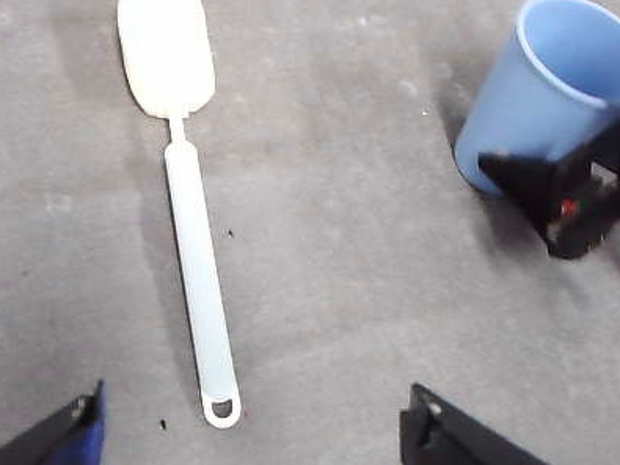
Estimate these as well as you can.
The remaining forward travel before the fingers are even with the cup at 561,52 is 33.0 centimetres.
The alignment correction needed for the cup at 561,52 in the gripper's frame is 18.1 centimetres right and 4.2 centimetres up.
